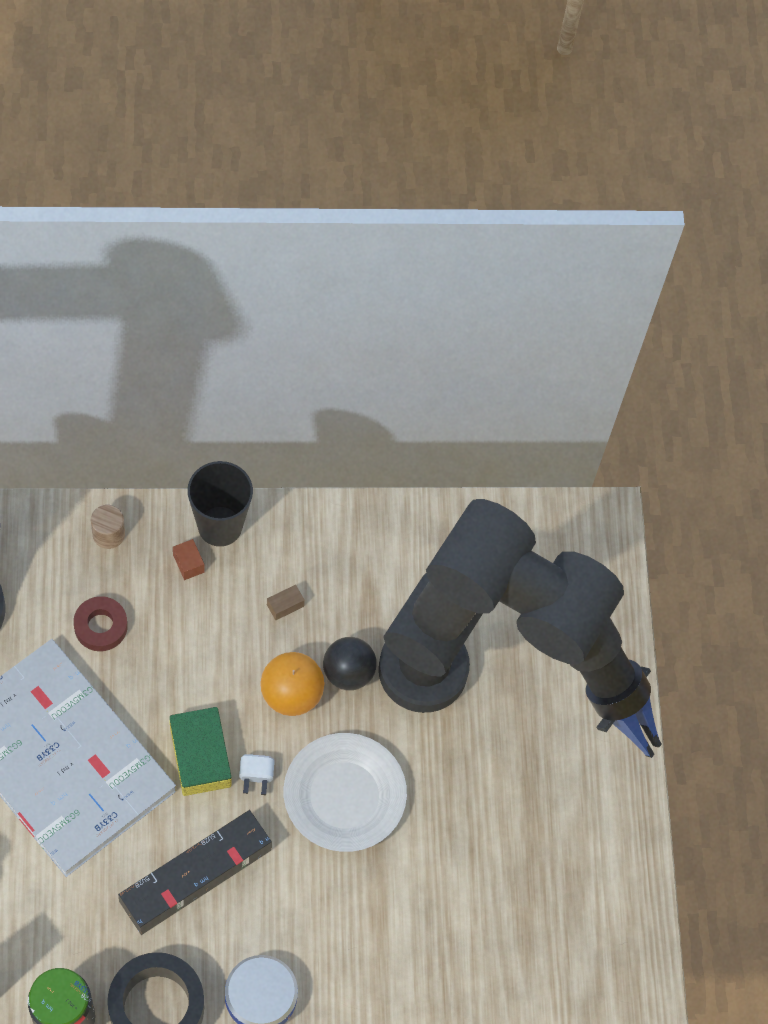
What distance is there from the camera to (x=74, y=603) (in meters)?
2.87

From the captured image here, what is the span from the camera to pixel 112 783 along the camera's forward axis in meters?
2.75

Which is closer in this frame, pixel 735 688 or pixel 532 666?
pixel 532 666

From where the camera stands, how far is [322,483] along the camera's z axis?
3.40m

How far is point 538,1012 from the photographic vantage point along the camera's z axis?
2697 mm

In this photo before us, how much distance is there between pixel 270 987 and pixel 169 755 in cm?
32.1

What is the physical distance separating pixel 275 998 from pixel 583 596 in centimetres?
60.7

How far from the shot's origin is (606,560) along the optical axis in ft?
9.66

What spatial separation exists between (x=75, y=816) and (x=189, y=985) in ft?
0.83

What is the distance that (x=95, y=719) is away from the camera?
2.79 m

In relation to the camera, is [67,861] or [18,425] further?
[18,425]

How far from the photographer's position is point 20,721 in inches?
109.34

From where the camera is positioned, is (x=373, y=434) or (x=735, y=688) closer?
(x=373, y=434)

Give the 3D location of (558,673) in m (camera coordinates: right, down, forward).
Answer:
(0.220, 0.204, 2.876)

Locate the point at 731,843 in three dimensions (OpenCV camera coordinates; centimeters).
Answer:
(54.3, 51.8, 355.5)

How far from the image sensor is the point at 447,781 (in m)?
2.81

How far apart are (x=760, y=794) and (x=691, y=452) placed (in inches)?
23.69
